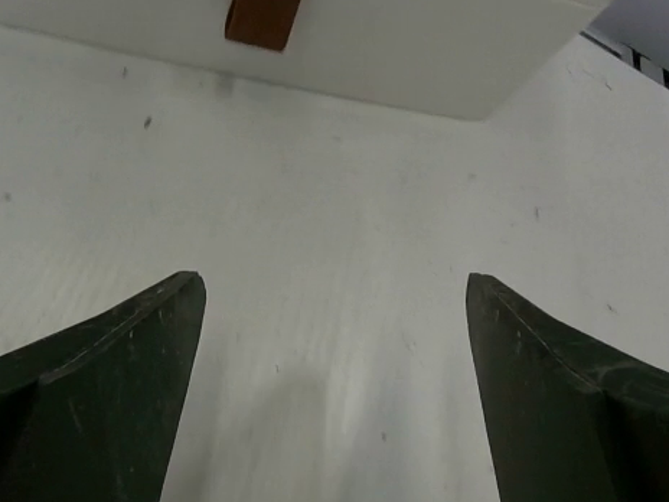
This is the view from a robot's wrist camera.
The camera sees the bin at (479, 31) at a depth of 204 mm.
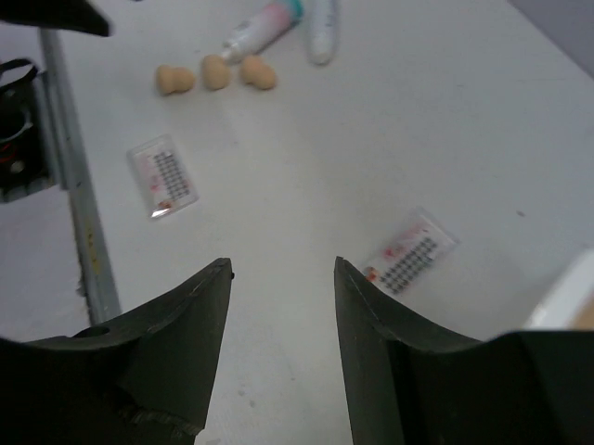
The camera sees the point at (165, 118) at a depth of 534 mm.
